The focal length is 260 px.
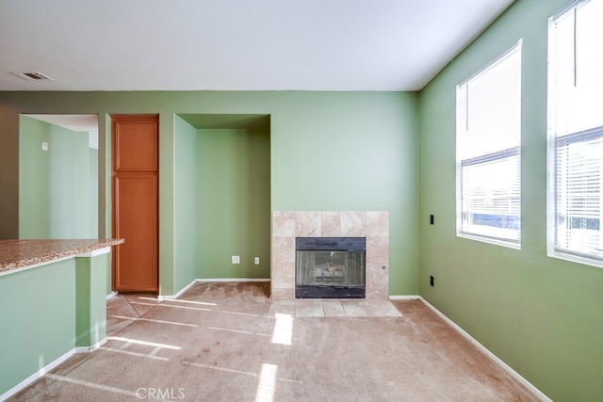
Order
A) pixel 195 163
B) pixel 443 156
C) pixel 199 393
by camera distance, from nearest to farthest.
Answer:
1. pixel 199 393
2. pixel 443 156
3. pixel 195 163

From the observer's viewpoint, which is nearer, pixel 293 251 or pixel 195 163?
pixel 293 251

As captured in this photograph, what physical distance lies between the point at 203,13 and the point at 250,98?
142 cm

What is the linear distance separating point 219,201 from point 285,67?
2242mm

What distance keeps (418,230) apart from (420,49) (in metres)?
2.09

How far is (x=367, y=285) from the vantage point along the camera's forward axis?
11.1 ft

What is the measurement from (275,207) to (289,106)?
1324 millimetres

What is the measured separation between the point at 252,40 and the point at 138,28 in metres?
0.92

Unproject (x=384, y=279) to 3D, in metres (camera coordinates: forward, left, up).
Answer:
(3.38, -1.09, -1.02)

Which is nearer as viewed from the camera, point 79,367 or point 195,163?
point 79,367

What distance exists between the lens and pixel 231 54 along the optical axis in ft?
8.21

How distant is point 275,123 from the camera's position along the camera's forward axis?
3363 mm

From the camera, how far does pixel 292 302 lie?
325 cm

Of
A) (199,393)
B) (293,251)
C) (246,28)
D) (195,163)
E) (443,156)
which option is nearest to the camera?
(199,393)

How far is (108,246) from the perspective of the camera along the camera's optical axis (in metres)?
2.23

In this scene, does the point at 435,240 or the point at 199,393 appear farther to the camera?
the point at 435,240

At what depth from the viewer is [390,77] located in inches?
118

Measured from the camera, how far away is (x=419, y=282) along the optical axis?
11.1 ft

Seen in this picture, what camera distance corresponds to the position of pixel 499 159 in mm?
2057

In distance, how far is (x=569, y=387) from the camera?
1466 millimetres

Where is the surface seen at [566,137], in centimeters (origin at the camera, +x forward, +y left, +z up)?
(153, -156, 37)

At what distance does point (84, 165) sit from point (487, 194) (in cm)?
588

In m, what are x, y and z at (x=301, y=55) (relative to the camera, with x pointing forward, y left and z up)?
(2.52, 0.00, 1.42)
